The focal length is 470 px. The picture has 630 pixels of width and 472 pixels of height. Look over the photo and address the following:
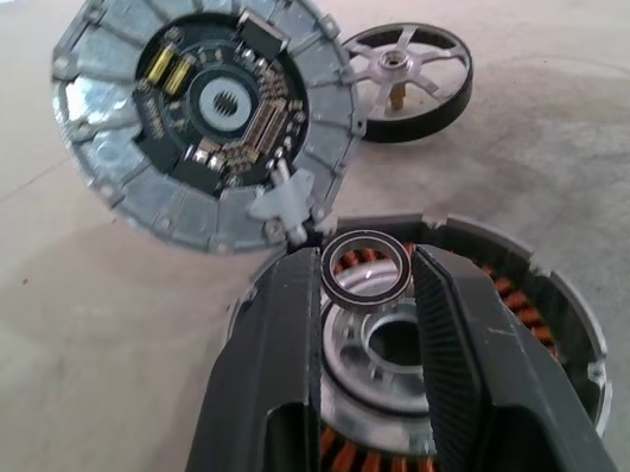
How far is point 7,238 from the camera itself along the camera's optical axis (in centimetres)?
19.9

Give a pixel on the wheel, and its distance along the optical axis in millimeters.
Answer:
[406, 77], 237 millimeters

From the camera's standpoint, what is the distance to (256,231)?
137 mm

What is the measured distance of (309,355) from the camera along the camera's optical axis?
0.065m

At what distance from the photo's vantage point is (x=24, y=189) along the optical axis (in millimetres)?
227

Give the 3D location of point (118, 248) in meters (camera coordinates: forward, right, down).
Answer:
(0.189, -0.080, 0.005)

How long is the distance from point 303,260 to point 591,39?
35.5 cm

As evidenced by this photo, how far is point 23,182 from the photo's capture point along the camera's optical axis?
0.232 meters

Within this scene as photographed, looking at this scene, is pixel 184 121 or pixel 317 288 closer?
pixel 317 288

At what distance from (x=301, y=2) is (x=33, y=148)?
0.626 ft

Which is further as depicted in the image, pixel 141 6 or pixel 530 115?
pixel 530 115

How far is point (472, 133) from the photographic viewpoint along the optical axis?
0.242 metres

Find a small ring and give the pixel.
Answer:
(367, 280)

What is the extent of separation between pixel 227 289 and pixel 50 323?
0.203 feet

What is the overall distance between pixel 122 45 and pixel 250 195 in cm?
5.3

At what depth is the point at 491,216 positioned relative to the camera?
192 mm

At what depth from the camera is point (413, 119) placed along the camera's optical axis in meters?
0.225

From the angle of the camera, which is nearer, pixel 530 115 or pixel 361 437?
pixel 361 437

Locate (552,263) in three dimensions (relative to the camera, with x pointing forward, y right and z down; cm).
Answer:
(17.0, 8.7, 1.0)
